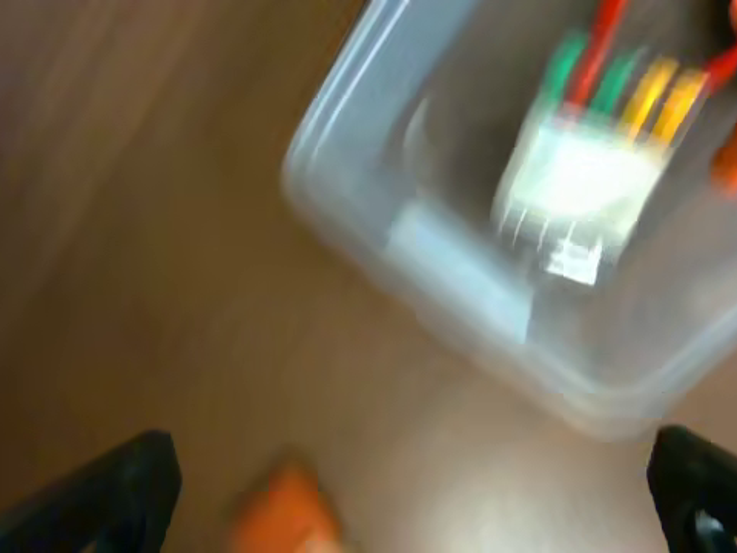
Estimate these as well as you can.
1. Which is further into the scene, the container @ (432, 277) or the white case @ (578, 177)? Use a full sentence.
Seen from the camera, of the container @ (432, 277) and the white case @ (578, 177) the further one is the container.
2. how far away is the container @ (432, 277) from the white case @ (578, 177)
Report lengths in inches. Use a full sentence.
In the real scene, the white case @ (578, 177) and the container @ (432, 277) are separated by 4.3 inches, point to point.
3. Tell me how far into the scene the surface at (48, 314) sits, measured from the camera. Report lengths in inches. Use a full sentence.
Looking through the camera, the surface at (48, 314) is about 15.6 inches away.
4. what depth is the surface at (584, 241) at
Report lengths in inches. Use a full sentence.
From where the picture was taken, the surface at (584, 241) is about 9.5 inches away.
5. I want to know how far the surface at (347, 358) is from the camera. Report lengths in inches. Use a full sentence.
The surface at (347, 358) is at a depth of 13.3 inches.
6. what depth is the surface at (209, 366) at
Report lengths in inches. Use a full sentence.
The distance between the camera and the surface at (209, 366) comes out to 14.6 inches.
